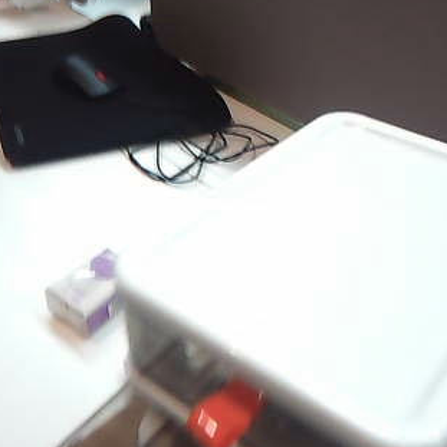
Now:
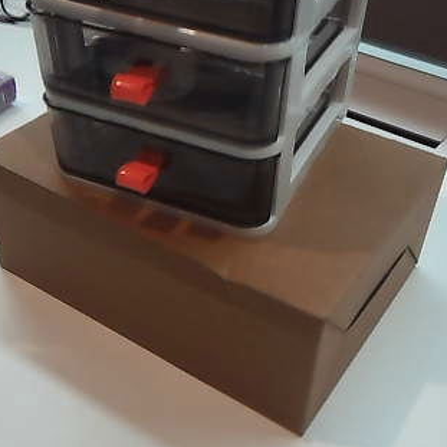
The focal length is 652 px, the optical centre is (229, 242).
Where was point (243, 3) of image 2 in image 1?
out of view
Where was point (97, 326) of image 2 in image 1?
out of view
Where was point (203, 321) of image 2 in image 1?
out of view
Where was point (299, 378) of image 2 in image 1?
out of view
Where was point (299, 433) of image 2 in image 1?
out of view
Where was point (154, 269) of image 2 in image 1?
out of view
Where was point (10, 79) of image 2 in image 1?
hidden
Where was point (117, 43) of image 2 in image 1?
hidden
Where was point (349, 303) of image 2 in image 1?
out of view
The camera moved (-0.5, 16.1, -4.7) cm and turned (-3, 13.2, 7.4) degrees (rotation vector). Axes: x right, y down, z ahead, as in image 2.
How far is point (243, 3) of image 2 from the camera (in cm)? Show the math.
Match in image 1: out of view, so can't triangulate
Depth ≈ 26.2 cm
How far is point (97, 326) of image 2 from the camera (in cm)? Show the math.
Match in image 1: out of view, so can't triangulate
Depth ≈ 40.5 cm
